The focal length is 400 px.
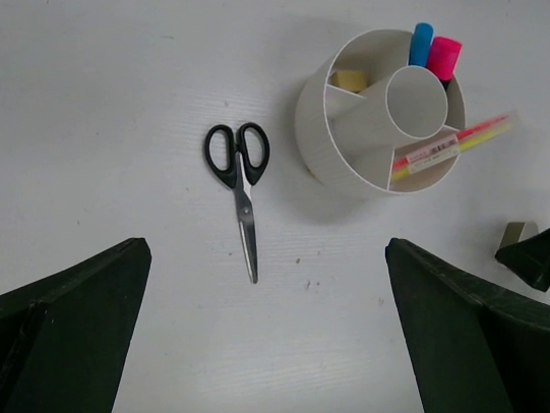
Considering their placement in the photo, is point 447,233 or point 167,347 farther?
point 447,233

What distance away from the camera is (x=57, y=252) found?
341 millimetres

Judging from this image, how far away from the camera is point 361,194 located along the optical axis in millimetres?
367

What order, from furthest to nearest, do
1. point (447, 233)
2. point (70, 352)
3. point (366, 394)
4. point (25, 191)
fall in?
point (447, 233) → point (366, 394) → point (25, 191) → point (70, 352)

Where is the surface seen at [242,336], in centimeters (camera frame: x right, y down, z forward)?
(-3.1, 12.5, 38.6)

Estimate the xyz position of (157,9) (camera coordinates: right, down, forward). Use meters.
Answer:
(-0.112, -0.187, 0.376)

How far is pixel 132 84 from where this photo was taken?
1.201 ft

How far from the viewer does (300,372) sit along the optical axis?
402 millimetres

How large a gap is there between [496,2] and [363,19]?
211mm

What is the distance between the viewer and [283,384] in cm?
39.6

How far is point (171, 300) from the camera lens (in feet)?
1.206

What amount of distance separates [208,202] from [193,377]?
16.3cm

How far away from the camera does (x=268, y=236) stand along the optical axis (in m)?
0.399

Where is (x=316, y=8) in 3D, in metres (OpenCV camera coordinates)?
(0.046, -0.216, 0.429)

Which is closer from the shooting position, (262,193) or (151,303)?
(151,303)

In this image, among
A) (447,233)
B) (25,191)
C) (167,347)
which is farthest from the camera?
(447,233)

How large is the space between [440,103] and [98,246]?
12.62 inches

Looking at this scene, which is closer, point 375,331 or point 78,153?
point 78,153

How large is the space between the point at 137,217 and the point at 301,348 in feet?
0.677

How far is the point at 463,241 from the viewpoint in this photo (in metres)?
0.473

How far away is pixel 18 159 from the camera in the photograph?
1.101 ft

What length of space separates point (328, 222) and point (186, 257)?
0.493 ft

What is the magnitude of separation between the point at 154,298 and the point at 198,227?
2.98 inches
